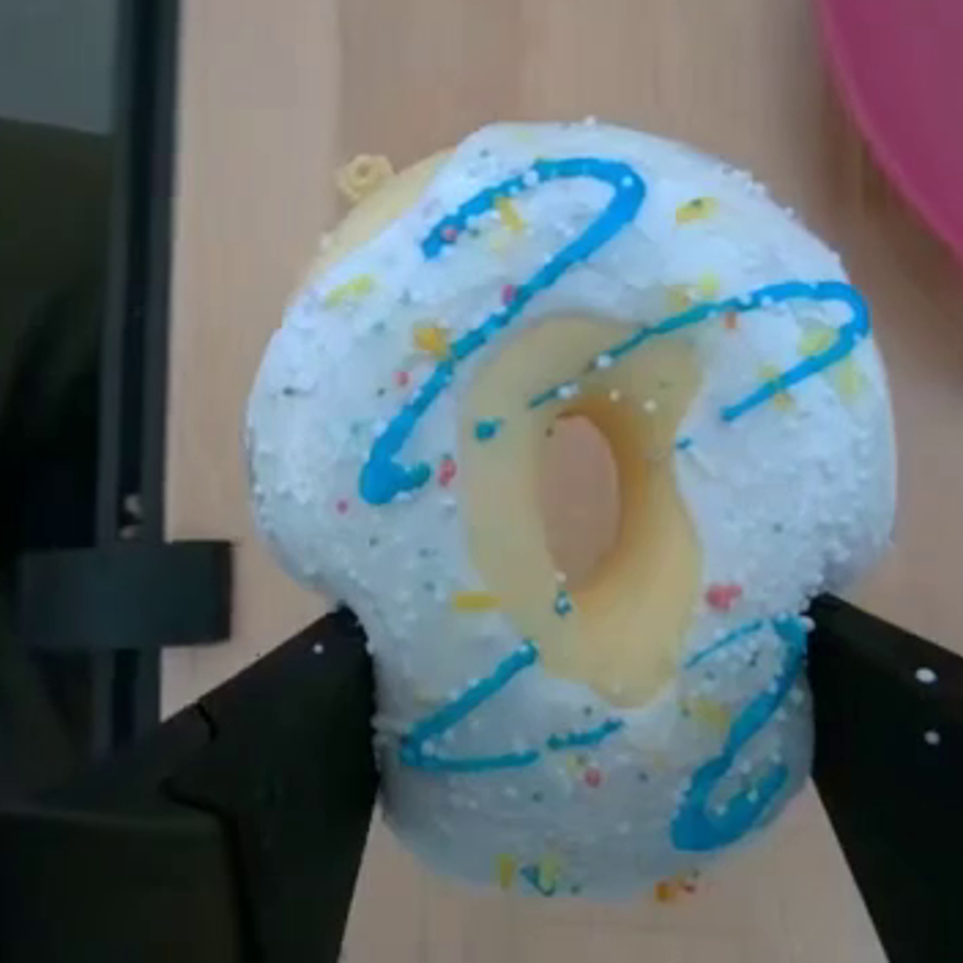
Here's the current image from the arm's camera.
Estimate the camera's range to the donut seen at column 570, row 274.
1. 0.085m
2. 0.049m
1.

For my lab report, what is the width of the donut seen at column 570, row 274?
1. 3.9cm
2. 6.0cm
2.

